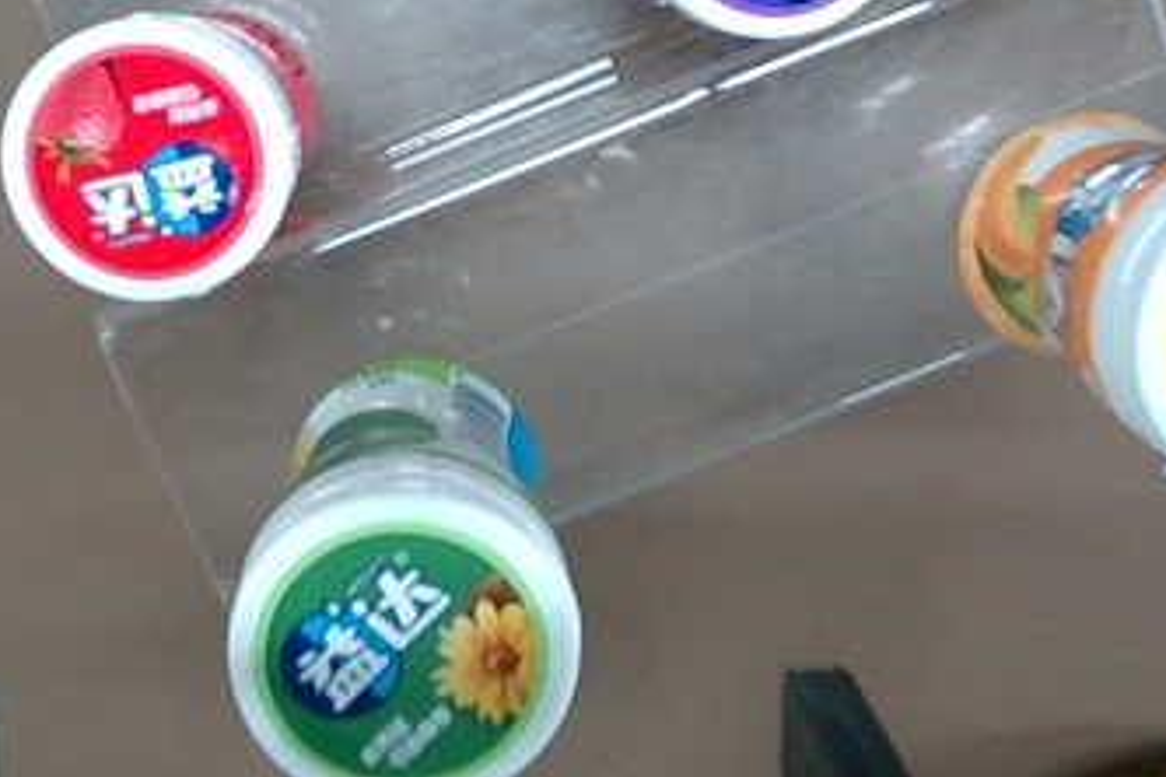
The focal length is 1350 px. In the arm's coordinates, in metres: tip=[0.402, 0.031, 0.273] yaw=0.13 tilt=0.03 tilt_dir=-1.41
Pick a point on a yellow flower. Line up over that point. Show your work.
Yellow flower: at (488, 649)
Going straight down, the gripper lands at: (421, 520)
Error right in the image: about 0.010 m
Error up in the image: about -0.021 m
Image right, in the arm's axes = (cos(yaw), sin(yaw)) = (cos(0.13), sin(0.13)) = (0.992, 0.130)
Image up, in the arm's axes = (-sin(yaw), cos(yaw)) = (-0.130, 0.992)
Move = error right * image right + error up * image up = 0.010 * (0.992, 0.130) + (-0.021) * (-0.130, 0.992) = (0.013, -0.020) m
Target = tip + move = (0.402, 0.031) + (0.013, -0.020) = (0.415, 0.011) m
Distance to move = sqrt(0.013^2 + (-0.020)^2) = 0.024 m
Lined up before moving (within 0.02 m)? 0.024 >= 0.02, so no
